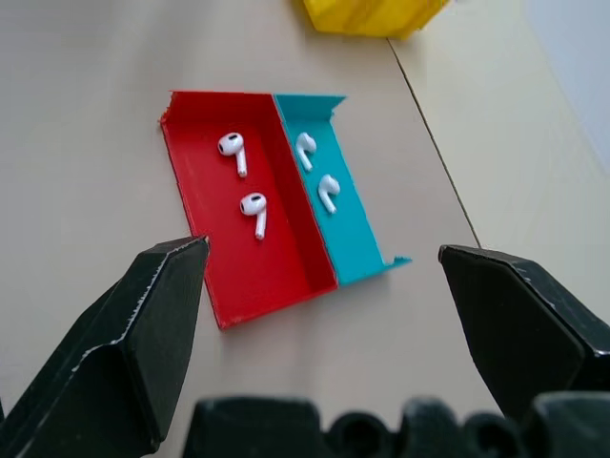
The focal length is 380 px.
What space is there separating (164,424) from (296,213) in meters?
0.205

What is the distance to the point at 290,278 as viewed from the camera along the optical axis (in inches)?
10.29

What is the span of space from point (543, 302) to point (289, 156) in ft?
0.706

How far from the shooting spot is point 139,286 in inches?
2.61

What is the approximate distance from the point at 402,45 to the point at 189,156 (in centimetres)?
32.4

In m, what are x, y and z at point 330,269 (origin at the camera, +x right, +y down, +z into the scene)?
(0.021, 0.028, 0.247)

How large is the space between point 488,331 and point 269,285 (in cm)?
18.4

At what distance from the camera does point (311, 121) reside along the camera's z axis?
1.054ft

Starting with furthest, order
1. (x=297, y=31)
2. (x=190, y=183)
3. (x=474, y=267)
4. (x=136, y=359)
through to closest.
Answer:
(x=297, y=31) > (x=190, y=183) > (x=474, y=267) > (x=136, y=359)

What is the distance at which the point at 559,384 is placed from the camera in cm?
6.2

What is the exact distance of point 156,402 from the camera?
66mm

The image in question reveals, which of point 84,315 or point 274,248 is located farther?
point 274,248

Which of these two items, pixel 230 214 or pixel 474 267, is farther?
pixel 230 214

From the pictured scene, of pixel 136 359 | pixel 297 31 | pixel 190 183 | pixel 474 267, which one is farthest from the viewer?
pixel 297 31

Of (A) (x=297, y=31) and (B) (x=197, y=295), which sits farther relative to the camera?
(A) (x=297, y=31)

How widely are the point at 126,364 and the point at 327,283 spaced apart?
19.8 centimetres

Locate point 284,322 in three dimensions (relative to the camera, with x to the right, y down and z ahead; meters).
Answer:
(-0.010, 0.064, 0.252)

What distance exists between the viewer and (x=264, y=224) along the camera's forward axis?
0.262 meters

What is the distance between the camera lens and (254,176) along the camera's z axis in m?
0.276

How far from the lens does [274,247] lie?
26.4 centimetres

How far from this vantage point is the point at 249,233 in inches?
10.26

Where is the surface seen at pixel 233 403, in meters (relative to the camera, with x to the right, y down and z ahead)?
(-0.008, 0.022, 0.047)

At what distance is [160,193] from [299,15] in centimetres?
24.8
